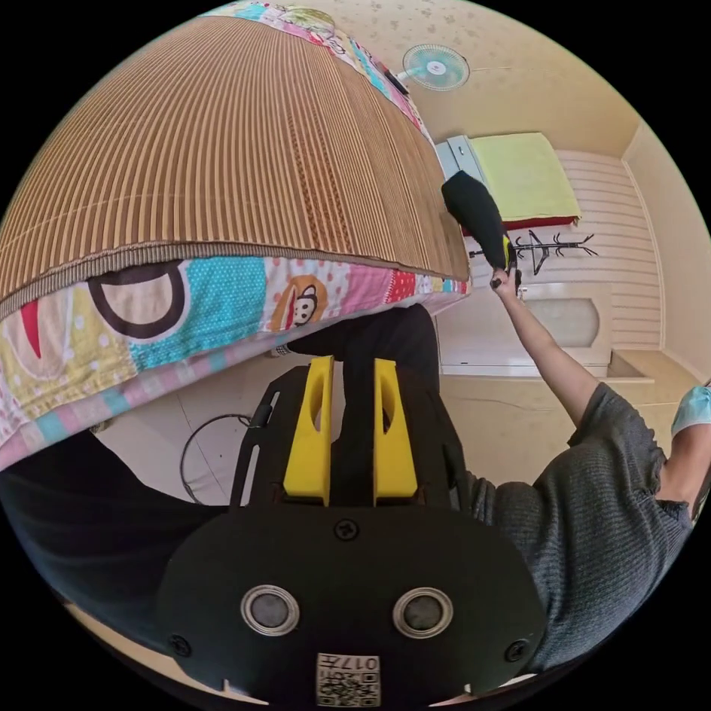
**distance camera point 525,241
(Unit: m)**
1.52

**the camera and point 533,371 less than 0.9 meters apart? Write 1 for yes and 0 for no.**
0

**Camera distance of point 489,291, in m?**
1.99

